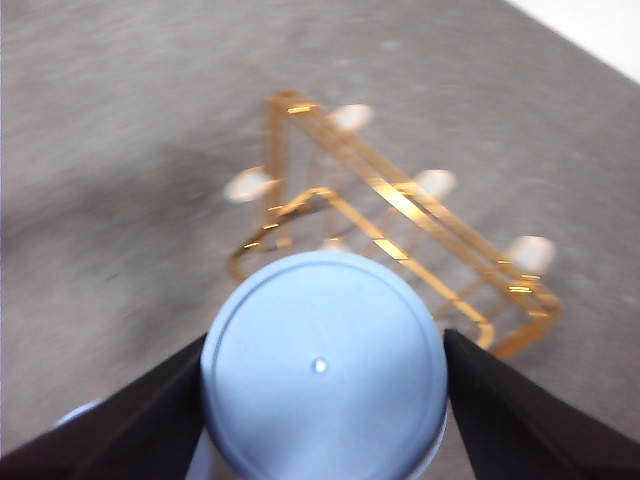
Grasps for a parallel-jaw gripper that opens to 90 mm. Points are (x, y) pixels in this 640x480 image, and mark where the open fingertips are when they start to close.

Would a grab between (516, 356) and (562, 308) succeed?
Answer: No

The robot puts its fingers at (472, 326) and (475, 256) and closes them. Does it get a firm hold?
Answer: Yes

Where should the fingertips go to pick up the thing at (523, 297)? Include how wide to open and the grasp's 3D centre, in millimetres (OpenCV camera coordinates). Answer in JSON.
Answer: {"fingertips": [[425, 275], [470, 233]], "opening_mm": 46, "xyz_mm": [78, 10, 293]}

